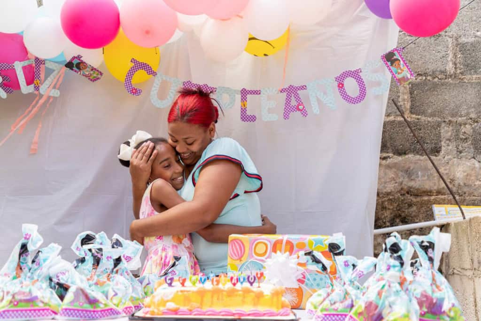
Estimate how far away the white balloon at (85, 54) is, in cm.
234.8
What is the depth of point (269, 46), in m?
2.324
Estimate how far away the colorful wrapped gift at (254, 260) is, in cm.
156.3
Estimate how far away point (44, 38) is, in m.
2.217
